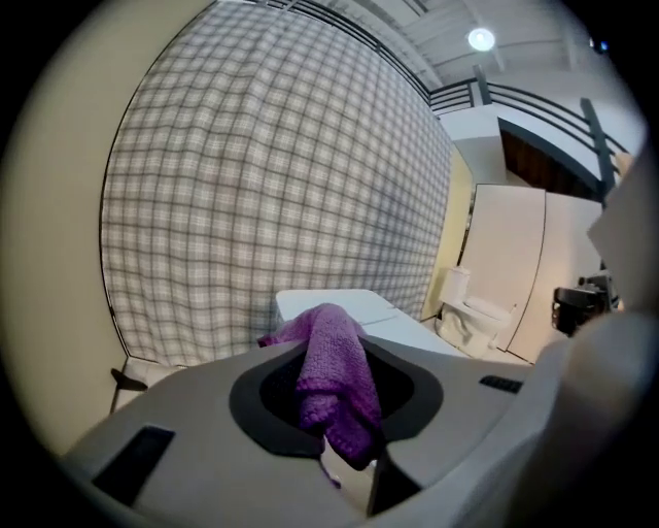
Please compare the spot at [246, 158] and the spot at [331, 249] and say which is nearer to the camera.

The closer one is the spot at [246, 158].

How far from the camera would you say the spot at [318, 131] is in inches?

Its depth is about 18.6 inches.

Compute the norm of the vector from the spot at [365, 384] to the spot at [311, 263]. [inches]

Best guess: 21.5 inches.

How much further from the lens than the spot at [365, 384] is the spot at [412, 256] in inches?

About 35.7 inches further away.

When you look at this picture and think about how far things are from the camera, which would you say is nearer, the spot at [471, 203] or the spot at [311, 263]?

The spot at [311, 263] is closer.

